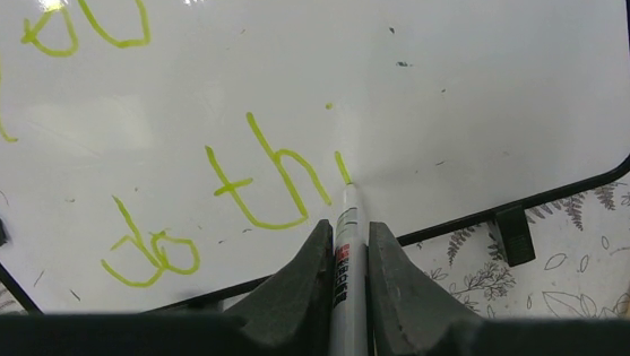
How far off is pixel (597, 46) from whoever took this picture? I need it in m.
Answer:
0.180 m
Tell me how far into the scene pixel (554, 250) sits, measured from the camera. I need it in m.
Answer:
0.233 m
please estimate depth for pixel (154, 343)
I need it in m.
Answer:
0.034 m
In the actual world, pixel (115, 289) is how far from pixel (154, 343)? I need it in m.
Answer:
0.229 m
